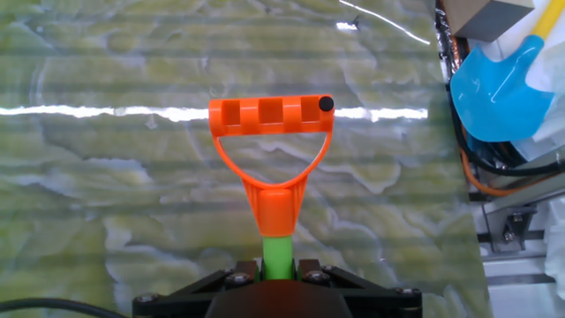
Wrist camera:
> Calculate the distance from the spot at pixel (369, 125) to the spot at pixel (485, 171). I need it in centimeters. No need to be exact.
12 centimetres
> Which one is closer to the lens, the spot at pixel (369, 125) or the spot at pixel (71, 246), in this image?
the spot at pixel (71, 246)
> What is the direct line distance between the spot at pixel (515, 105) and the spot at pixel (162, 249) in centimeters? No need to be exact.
38 centimetres
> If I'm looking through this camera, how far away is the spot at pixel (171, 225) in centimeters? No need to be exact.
35 centimetres
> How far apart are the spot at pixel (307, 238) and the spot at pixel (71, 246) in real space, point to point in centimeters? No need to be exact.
20 centimetres
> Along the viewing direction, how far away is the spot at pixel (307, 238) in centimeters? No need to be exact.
36 centimetres
